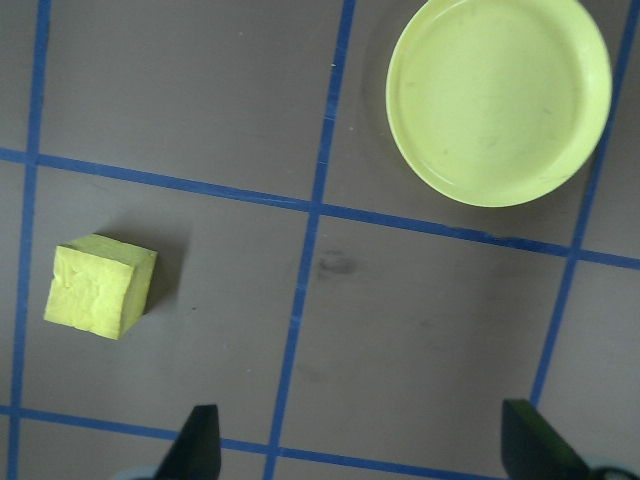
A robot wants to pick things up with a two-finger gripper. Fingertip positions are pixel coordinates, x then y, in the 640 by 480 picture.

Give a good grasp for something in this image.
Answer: [[52, 272], [157, 297]]

